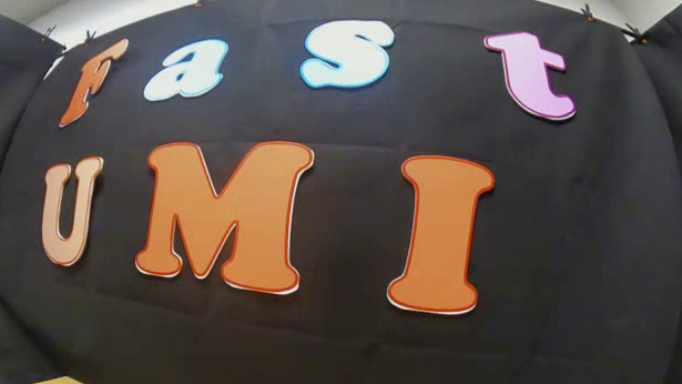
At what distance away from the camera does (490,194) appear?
0.594 m

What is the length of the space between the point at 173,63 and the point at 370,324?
86.5cm

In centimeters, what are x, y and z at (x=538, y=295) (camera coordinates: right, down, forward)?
(35.3, 18.4, 54.4)

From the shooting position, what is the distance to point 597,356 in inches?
19.33

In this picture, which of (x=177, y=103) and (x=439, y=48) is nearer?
(x=439, y=48)

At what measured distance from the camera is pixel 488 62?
2.146 feet

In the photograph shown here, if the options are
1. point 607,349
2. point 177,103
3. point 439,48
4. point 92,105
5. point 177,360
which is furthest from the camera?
point 92,105

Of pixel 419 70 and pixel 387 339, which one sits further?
pixel 419 70

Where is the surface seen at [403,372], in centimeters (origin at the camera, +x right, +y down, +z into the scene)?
(11.5, 35.1, 55.0)

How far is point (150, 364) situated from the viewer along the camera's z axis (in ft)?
2.019

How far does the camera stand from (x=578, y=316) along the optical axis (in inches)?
20.52

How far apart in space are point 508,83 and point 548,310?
19.29 inches

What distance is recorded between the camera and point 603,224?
1.811 ft

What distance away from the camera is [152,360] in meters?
0.616

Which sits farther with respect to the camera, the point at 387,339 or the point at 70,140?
the point at 70,140

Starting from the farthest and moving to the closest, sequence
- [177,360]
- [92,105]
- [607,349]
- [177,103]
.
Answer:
[92,105]
[177,103]
[177,360]
[607,349]

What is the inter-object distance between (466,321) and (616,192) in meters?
0.426

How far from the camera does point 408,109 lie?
0.652 meters

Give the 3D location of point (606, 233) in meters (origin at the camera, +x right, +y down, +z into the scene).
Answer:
(0.502, 0.047, 0.547)

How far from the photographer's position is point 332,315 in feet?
1.904

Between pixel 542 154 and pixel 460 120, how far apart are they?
16.7 cm

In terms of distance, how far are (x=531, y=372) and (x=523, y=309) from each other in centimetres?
14.1

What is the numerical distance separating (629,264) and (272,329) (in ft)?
2.335
